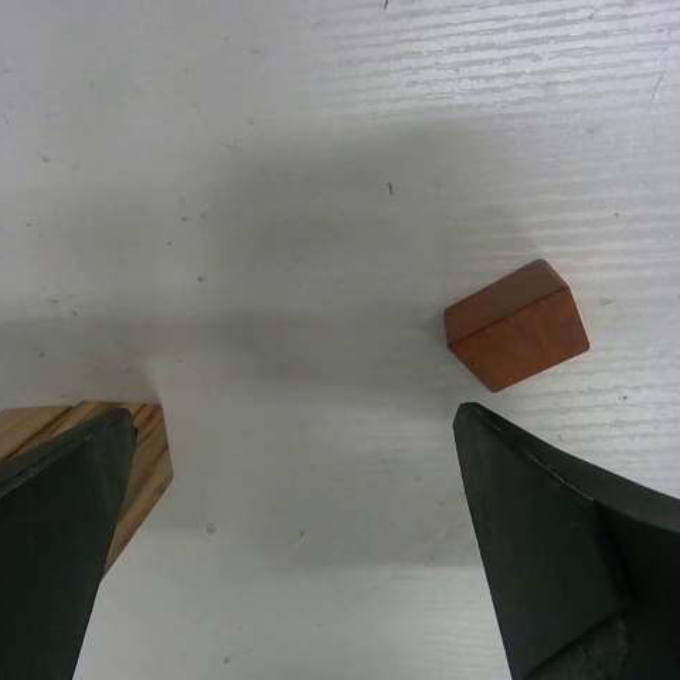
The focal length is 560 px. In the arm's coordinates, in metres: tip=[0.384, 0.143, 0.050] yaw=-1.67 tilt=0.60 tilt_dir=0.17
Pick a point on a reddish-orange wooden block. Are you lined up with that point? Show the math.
Reddish-orange wooden block: pixel (516, 326)
Spot straight below the gripper: (309, 385)
Error right in the picture ≈ 0.055 m
Error up in the picture ≈ 0.027 m
Picture right, in the arm's axes = (cos(yaw), sin(yaw)) = (cos(-1.67), sin(-1.67)) = (-0.099, -0.995)
Picture up, in the arm's axes = (-sin(yaw), cos(yaw)) = (0.995, -0.099)
Move = error right × picture right + error up × picture up = 0.055 × (-0.099, -0.995) + 0.027 × (0.995, -0.099) = (0.021, -0.057) m
Target = tip + move = (0.384, 0.143) + (0.021, -0.057) = (0.405, 0.086) m
Distance to move = √(0.021² + (-0.057)²) = 0.061 m
Lined up (within 0.02 m)? 0.061 ≥ 0.02, so no
